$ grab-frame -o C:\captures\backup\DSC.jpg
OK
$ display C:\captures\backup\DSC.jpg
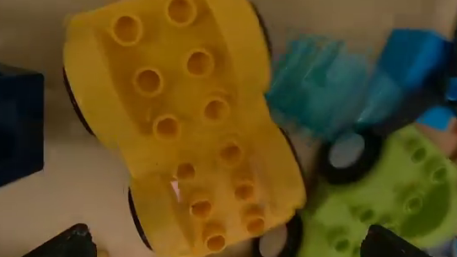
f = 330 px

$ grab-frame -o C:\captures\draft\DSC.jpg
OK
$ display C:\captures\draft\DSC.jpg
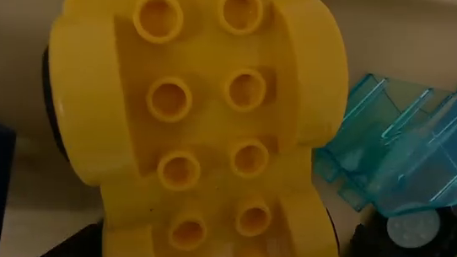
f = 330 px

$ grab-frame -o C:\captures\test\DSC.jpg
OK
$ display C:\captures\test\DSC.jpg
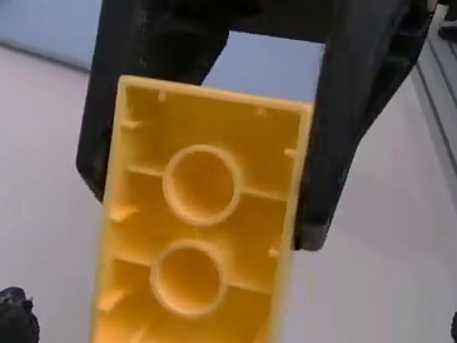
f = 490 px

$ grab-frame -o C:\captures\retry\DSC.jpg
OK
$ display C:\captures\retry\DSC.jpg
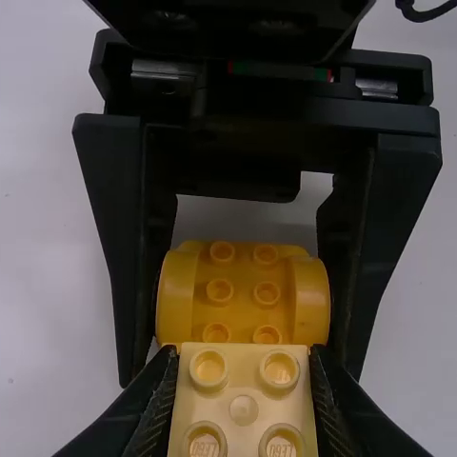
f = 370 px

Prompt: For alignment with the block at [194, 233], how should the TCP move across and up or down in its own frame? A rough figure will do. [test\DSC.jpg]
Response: Left 0.01 metres and up 0.02 metres

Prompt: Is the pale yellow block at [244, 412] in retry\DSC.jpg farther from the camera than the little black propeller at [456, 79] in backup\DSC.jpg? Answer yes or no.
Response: No

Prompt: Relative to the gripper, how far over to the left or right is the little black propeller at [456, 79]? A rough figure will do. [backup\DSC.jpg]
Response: Right 0.09 metres

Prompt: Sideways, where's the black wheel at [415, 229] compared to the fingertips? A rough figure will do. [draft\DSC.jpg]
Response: Right 0.06 metres

